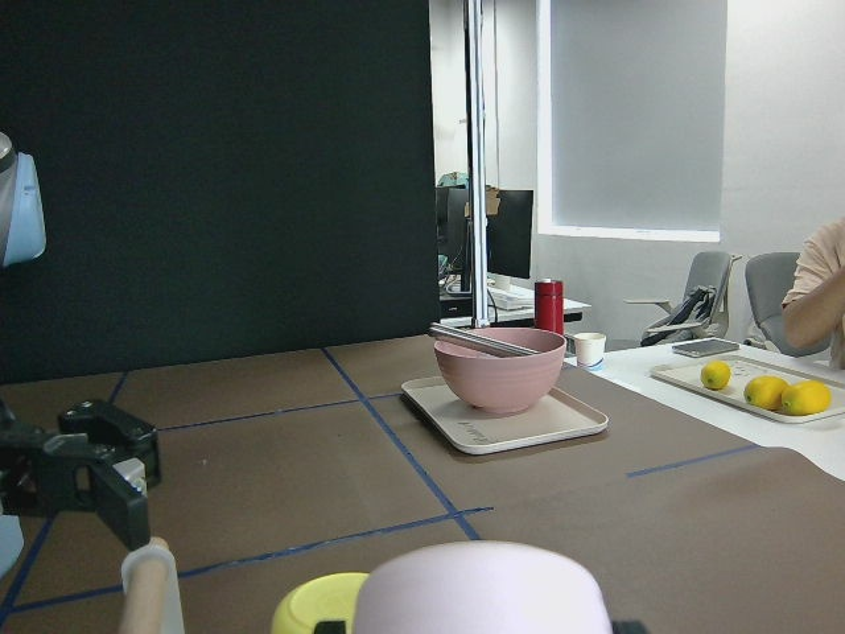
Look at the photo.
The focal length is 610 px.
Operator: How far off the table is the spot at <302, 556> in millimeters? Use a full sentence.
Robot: Measured up from the table, the spot at <302, 556> is at 0 mm.
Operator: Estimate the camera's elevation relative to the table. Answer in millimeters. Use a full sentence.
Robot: The lens's height over the table is 320 mm.
